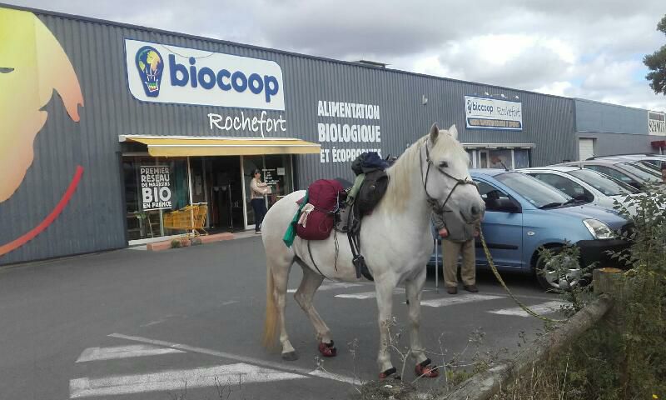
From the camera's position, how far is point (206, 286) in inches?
358

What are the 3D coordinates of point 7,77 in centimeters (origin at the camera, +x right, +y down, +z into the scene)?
(-742, -278, 1232)

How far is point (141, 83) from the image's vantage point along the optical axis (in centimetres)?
1483

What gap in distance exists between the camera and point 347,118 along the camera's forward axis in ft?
69.4

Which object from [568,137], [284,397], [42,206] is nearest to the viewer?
[284,397]

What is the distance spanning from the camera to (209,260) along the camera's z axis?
11891 mm

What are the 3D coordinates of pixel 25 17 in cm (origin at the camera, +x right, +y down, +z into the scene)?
(-718, -426, 1262)

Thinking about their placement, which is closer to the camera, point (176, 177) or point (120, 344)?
point (120, 344)

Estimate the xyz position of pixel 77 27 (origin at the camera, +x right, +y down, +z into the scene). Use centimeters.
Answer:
(-640, -432, 1353)

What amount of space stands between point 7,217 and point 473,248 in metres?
10.4

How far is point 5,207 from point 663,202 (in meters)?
12.8

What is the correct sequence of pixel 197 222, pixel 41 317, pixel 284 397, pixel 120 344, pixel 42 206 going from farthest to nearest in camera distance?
pixel 197 222, pixel 42 206, pixel 41 317, pixel 120 344, pixel 284 397

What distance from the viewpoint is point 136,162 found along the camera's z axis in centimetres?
1488

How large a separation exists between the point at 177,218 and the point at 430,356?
11.4m

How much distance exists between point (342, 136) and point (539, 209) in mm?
13688

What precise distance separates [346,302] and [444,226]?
1.71 m

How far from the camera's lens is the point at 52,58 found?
1305 centimetres

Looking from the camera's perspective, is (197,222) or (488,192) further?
(197,222)

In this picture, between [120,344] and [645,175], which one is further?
[645,175]

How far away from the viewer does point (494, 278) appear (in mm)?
8758

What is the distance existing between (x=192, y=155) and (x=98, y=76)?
3102mm

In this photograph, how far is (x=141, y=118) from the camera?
1478 cm

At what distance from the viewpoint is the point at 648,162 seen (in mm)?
16578
